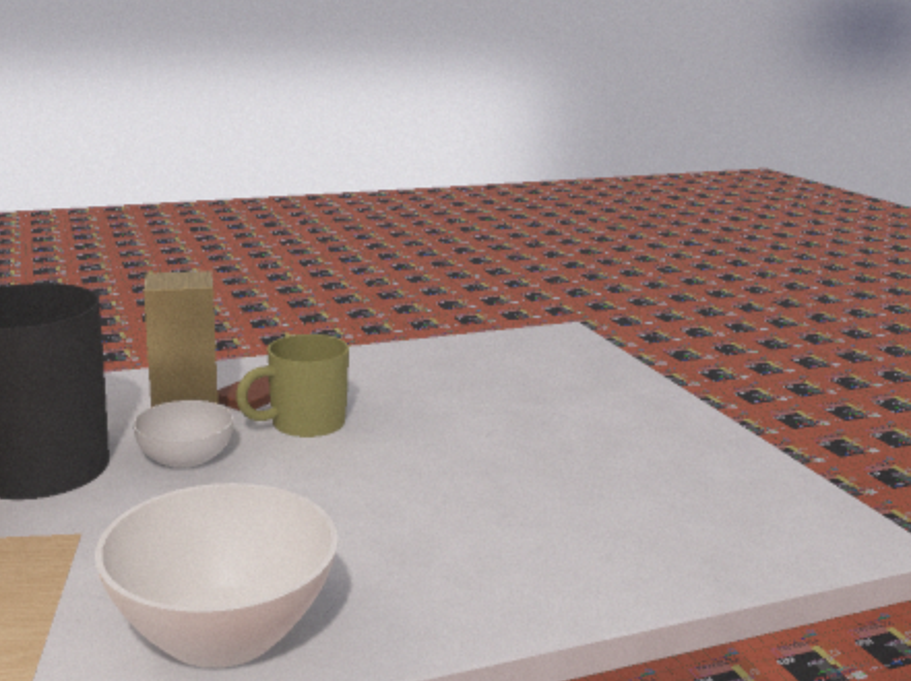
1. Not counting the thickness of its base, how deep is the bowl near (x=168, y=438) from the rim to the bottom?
roughly 1.3 inches
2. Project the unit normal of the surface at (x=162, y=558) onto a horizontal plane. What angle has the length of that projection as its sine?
roughly 58°
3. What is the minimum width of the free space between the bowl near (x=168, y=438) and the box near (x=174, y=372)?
roughly 0.4 inches
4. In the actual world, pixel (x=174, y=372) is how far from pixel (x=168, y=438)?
roughly 2.4 inches
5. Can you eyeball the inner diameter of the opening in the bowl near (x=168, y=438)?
roughly 3.3 inches
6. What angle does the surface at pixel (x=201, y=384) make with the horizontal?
roughly 90°
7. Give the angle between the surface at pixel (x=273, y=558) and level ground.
roughly 56°
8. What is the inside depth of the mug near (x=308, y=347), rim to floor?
roughly 2.8 inches
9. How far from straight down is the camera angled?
roughly 70°
